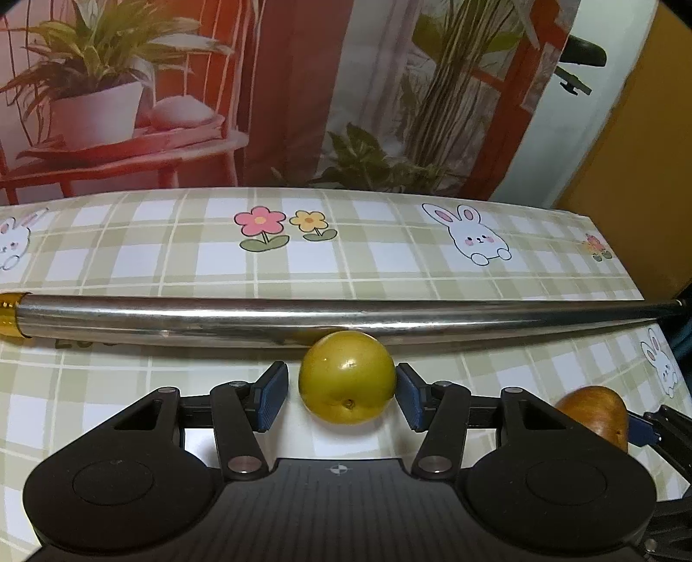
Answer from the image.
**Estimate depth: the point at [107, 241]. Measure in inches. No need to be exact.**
8 inches.

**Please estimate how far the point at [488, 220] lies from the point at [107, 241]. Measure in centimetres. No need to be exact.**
37 centimetres.

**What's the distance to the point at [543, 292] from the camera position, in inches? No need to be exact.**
11 inches.

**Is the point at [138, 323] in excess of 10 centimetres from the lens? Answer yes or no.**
Yes.

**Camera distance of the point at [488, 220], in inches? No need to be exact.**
13 inches.

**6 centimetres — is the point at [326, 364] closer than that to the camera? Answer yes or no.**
No.

